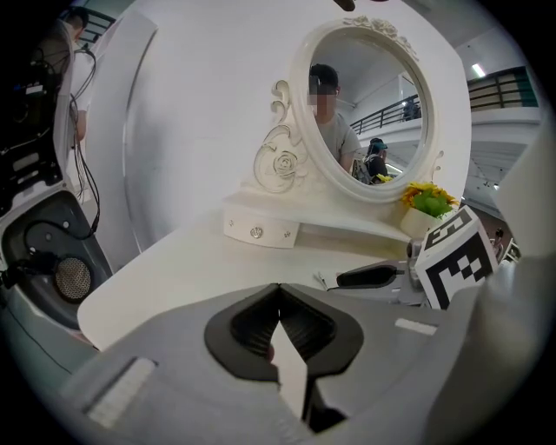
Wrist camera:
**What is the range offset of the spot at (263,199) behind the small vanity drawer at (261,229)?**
about 60 mm

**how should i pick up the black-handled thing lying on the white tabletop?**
grip it by the black handle

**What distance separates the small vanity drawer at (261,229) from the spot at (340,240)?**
about 258 mm

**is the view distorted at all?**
yes, strong fisheye distortion with dark corners

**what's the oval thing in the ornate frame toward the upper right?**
a mirror

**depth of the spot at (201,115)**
about 355 mm

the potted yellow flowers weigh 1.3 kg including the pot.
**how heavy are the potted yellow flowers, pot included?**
they weigh 1.3 kg with the pot.

